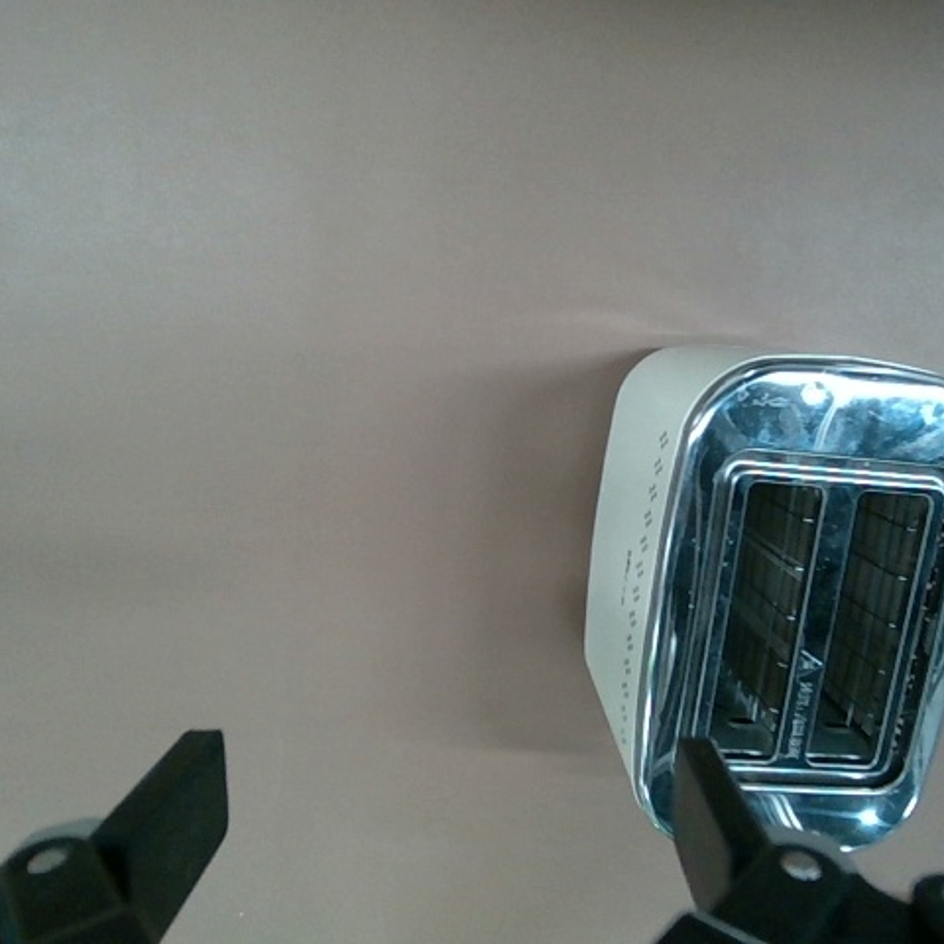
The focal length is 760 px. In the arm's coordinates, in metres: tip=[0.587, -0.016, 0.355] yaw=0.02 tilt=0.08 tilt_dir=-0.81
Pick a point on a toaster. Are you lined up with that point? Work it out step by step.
Toaster: pixel (791, 520)
Spot straight below the gripper: (457, 473)
Offset right in the image ≈ 0.163 m
Offset up in the image ≈ 0.000 m
Image right, in the arm's axes = (cos(yaw), sin(yaw)) = (cos(0.02), sin(0.02)) = (1.000, 0.020)
Image up, in the arm's axes = (-sin(yaw), cos(yaw)) = (-0.020, 1.000)
Move = offset right * image right + offset up * image up = 0.163 * (1.000, 0.020) + 0.000 * (-0.020, 1.000) = (0.163, 0.003) m
Target = tip + move = (0.587, -0.016) + (0.163, 0.003) = (0.750, -0.013) m
Length of the move = sqrt(0.163^2 + 0.003^2) = 0.163 m
Lined up (within 0.02 m)? 0.163 >= 0.02, so no
